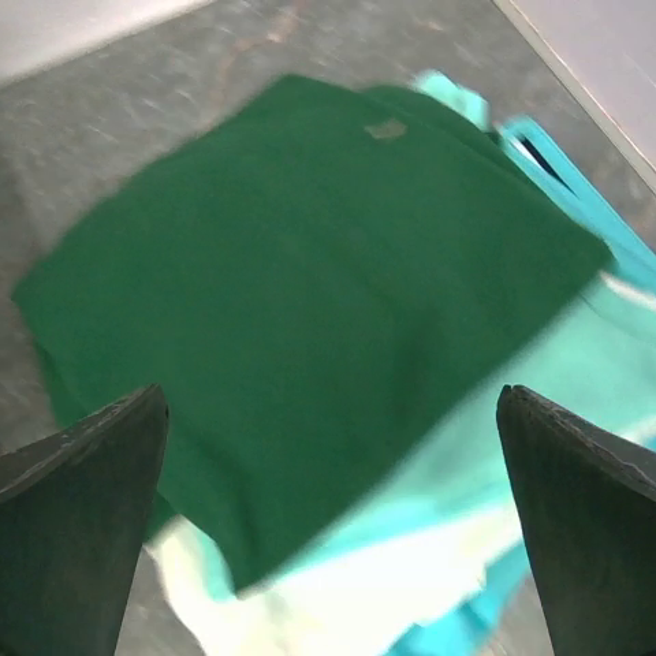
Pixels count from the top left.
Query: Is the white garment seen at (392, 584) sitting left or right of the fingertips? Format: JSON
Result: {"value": "right"}
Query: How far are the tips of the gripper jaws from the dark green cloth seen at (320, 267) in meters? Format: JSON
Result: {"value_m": 0.130}
